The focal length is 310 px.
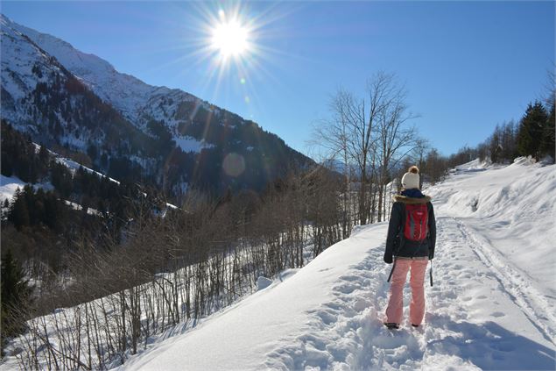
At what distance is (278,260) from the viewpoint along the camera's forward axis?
20.3 metres

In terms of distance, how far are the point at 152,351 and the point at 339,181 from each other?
17821 millimetres

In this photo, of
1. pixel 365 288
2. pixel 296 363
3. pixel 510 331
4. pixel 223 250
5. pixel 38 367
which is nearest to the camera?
pixel 296 363

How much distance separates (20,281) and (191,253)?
17756mm

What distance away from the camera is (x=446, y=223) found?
47.9 ft

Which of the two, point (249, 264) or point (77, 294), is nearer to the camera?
point (77, 294)

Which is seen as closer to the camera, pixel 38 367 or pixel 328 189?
pixel 38 367

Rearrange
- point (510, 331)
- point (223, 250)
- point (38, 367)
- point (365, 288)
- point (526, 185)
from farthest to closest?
point (223, 250) → point (526, 185) → point (38, 367) → point (365, 288) → point (510, 331)

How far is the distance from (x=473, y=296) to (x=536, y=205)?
10.3 metres

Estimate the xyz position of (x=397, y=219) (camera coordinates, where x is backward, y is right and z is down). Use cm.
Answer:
(-431, 167, 48)

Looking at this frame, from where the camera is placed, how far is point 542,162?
29984mm

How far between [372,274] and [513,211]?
11504 millimetres

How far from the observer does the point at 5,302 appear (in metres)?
21.3

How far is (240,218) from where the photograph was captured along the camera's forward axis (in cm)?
2270

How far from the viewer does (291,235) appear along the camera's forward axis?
2058 centimetres

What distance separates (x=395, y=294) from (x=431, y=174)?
195 ft

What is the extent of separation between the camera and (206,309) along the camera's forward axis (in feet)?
54.9

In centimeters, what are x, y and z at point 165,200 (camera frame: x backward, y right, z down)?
(-1505, -548, 73)

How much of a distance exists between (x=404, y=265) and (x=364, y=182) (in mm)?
17150

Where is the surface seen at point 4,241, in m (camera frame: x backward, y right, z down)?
(-52.38, -46.45, 9.53)

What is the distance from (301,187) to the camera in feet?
66.2

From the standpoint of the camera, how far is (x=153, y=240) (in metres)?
13.7

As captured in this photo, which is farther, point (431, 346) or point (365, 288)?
point (365, 288)
